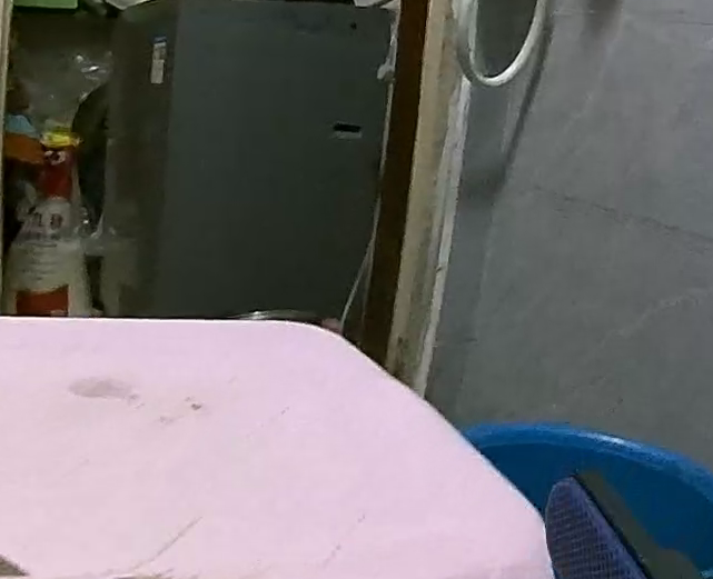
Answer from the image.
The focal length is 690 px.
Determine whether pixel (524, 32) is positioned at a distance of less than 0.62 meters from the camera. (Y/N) N
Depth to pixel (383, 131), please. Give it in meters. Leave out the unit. 1.501
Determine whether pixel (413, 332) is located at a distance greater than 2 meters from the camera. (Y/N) N
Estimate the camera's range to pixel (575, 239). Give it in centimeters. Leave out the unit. 102.2
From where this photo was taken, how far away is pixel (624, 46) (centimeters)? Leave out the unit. 90.8
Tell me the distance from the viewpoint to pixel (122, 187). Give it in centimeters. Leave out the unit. 152.6
